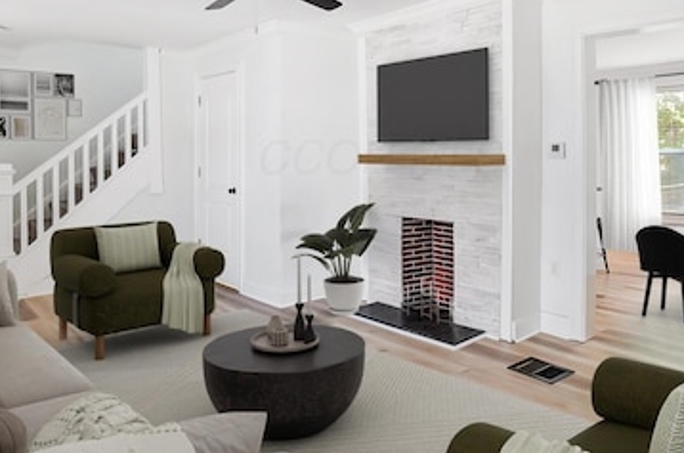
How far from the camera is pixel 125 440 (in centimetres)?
121

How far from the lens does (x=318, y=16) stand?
16.2ft

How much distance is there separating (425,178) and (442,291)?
0.93 meters

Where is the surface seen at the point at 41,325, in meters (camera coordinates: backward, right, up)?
(-4.98, -2.33, -0.75)

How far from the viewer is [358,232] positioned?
16.3 feet

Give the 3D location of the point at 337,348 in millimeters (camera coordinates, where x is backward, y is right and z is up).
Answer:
(-3095, -15, -594)

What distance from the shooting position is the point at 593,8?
3.92 meters

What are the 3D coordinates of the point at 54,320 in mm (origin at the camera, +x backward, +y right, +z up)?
(-5144, -2304, -726)

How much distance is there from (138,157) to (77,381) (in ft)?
13.7

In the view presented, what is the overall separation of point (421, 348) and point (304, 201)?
190 centimetres

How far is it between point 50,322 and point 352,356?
3.17m

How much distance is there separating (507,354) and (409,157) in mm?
1648

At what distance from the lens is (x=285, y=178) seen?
212 inches

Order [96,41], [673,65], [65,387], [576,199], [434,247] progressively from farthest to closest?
[673,65], [96,41], [434,247], [576,199], [65,387]

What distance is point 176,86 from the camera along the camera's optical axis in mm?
6544

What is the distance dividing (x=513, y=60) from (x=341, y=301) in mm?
2172

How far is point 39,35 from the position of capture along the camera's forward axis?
581 cm

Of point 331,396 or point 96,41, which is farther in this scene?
point 96,41

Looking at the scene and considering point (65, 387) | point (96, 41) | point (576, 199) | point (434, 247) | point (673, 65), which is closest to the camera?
point (65, 387)

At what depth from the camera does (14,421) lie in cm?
155

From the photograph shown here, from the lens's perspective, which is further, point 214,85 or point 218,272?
point 214,85

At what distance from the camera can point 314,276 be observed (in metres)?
5.74

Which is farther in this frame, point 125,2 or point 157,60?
point 157,60
